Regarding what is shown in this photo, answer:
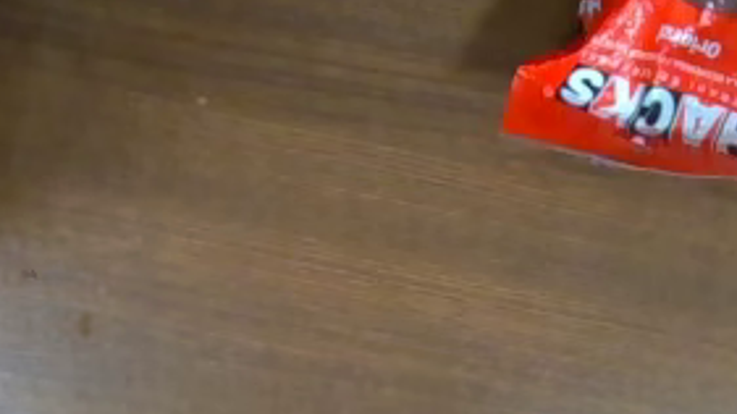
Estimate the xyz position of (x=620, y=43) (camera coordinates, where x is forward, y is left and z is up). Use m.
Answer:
(0.334, -0.099, 0.064)

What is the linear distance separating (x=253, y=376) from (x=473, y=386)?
9.8 cm

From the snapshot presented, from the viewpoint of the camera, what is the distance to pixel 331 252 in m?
0.377

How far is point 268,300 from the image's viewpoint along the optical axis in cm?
37.8

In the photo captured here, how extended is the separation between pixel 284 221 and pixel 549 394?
140 millimetres

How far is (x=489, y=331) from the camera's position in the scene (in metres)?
0.373

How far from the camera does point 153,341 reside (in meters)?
0.381

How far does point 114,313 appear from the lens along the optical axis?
38.2cm

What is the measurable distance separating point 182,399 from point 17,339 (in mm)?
75

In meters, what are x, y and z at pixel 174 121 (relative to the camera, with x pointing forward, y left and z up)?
(0.380, 0.081, 0.035)

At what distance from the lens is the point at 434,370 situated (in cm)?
37.5

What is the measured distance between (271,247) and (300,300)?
1.02 inches

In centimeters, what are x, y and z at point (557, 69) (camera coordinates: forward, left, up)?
(34.0, -7.5, 5.4)

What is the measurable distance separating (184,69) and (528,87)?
14.5 centimetres

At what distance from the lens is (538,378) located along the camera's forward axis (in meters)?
0.372

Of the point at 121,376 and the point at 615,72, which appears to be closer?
the point at 615,72

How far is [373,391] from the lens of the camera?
0.376 meters

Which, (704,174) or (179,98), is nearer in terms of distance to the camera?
(704,174)

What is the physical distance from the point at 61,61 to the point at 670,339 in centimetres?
28.9

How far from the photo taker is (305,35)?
377 mm

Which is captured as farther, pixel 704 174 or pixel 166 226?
pixel 166 226
